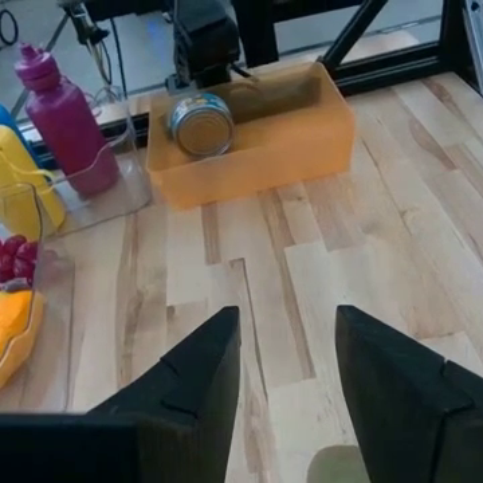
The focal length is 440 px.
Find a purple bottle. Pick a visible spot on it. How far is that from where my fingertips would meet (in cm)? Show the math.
Where the fingertips would meet: at (291, 321), depth ≈ 11.0 cm
Purple bottle: at (61, 114), depth ≈ 52.7 cm
Forward = object depth - fingertip depth = 52.7 - 11.0 = 41.7 cm
Right of the fingertips ≈ -24.1 cm
Down from the fingertips ≈ -17.9 cm
Straight-line distance = sqrt(forward^2 + right^2 + down^2) = sqrt(41.7^2 + (-24.1)^2 + (-17.9)^2) = 51.4 cm
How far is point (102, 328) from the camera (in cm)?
44.6
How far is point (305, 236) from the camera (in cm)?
47.9
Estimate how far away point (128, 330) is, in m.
0.437
